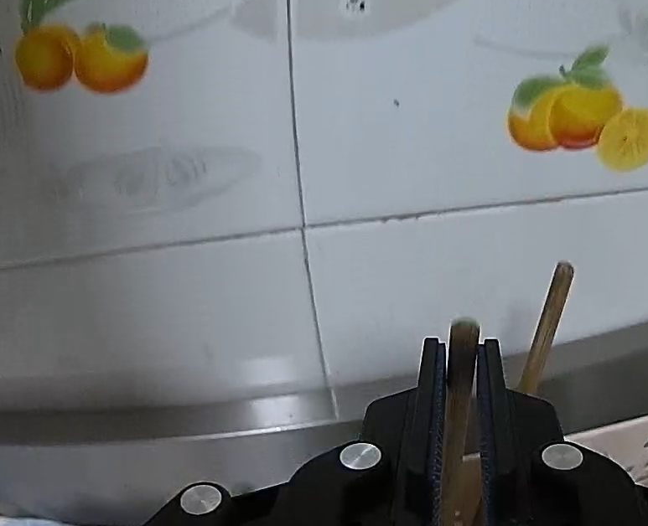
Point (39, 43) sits one hundred eighty-seven millimetres from the camera.
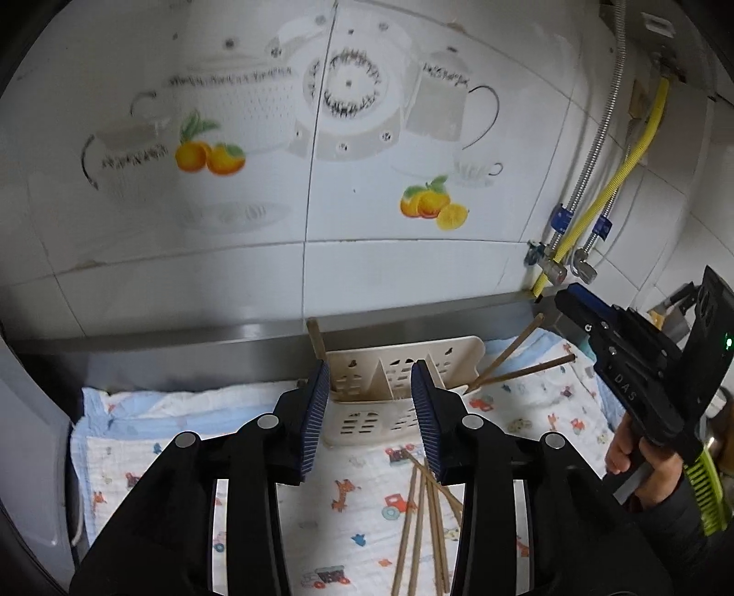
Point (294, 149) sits two hundred twenty millimetres from the camera.
